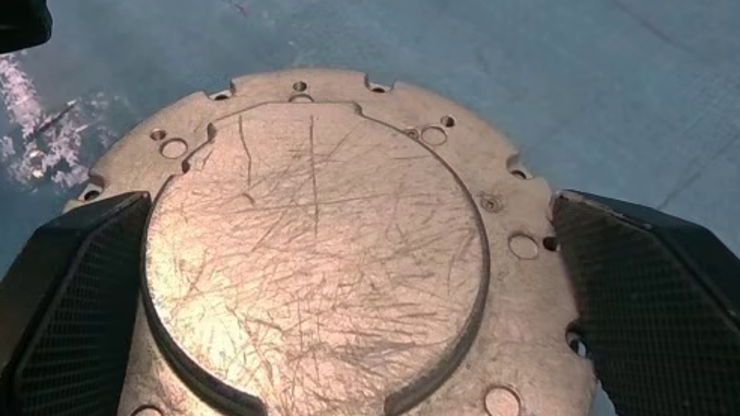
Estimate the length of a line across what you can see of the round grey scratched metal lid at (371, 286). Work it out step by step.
True size ≈ 6.6 cm
Edge pixels: (143, 286), (567, 286)
Size in the image = 567 − 143 = 424 px
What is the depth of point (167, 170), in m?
0.109
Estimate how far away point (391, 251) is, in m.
0.090
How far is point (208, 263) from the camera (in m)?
0.092
